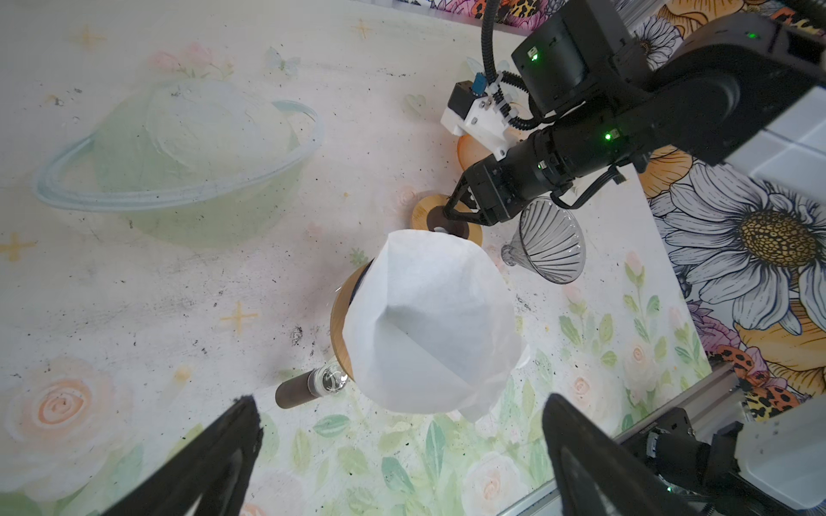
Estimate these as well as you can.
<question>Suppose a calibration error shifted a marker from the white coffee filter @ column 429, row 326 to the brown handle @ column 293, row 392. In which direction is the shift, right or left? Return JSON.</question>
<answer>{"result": "left"}</answer>
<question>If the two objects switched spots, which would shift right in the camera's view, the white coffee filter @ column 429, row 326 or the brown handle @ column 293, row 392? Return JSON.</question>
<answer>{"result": "the brown handle"}</answer>
